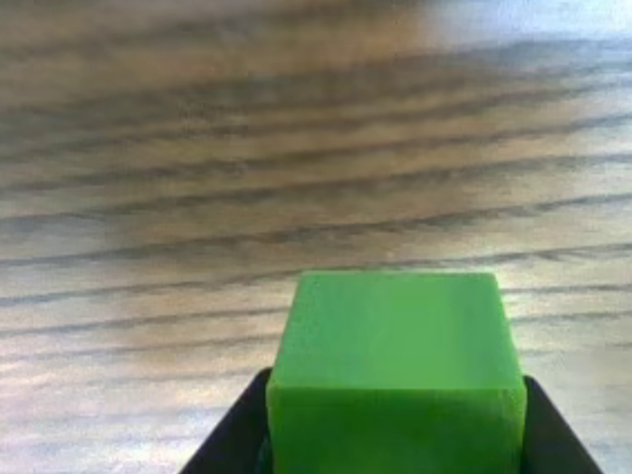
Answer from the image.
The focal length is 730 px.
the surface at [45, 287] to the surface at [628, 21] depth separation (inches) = 1.0
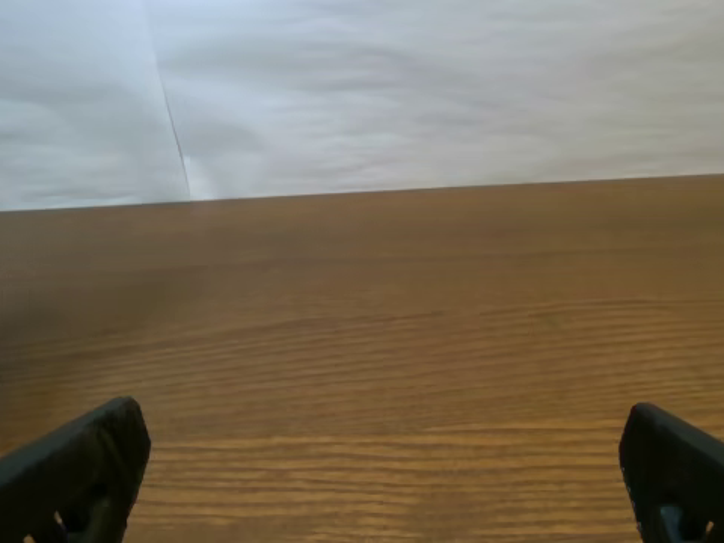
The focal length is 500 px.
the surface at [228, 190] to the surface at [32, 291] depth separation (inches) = 6.2
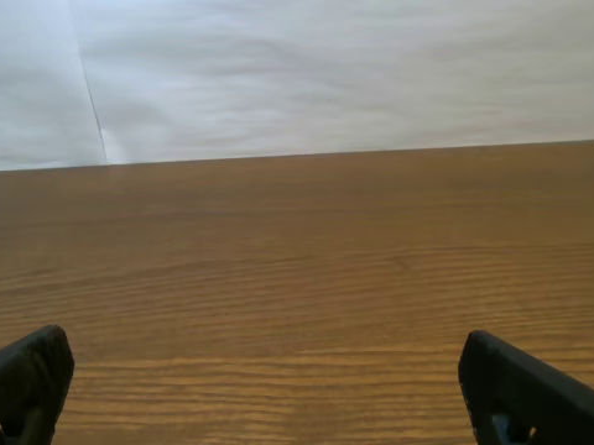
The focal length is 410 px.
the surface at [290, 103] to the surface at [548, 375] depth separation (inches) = 20.7
